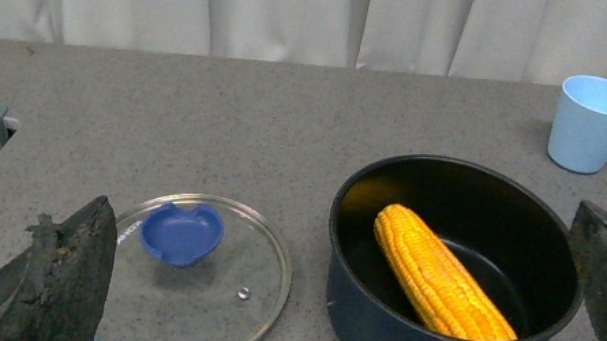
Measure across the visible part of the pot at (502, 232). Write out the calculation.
Actual span ≈ 14.3 cm
Opposite edges: (330, 235), (550, 337)
Span in pixels = √((550 − 330)² + (337 − 235)²) = 242 px
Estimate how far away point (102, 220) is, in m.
0.091
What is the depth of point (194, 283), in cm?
42.2
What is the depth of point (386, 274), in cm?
43.1
